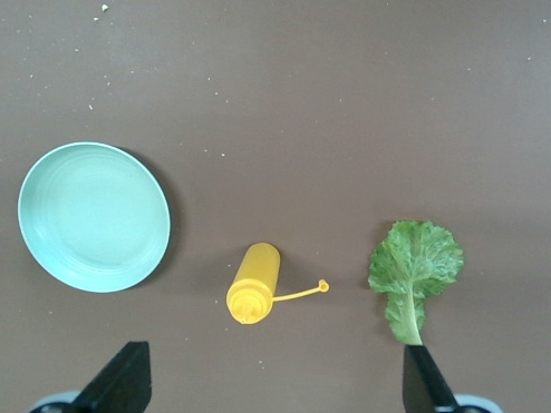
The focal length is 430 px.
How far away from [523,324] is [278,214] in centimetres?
36.4

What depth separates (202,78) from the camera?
1.780ft

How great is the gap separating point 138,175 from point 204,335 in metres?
0.24

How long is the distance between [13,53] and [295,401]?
59.5 cm

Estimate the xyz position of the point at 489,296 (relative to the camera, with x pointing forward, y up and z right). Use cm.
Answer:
(55.8, -12.1, 28.6)

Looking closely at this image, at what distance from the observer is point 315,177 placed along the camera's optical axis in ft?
1.81

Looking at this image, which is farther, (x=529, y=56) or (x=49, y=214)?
(x=49, y=214)

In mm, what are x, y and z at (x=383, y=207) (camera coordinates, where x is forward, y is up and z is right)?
(550, -1, 140)

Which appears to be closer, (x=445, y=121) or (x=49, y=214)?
(x=445, y=121)

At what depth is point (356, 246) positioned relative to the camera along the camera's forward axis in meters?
0.56

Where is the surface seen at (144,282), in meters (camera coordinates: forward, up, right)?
(0.608, -0.104, -0.178)

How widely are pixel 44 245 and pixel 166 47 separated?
30.7cm

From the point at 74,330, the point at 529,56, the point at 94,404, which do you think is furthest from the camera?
the point at 74,330

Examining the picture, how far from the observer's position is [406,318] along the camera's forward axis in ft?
1.79

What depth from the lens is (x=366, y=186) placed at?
547mm

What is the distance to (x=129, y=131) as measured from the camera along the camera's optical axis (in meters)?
0.57

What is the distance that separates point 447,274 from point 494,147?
0.17 meters

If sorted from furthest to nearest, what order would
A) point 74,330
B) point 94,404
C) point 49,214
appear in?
1. point 74,330
2. point 49,214
3. point 94,404

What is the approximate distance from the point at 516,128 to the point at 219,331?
475 millimetres

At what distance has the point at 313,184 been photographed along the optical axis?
554 mm

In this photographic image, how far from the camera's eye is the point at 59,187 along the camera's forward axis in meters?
0.59

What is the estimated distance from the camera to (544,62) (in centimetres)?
49.2

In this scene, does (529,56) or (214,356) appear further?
(214,356)
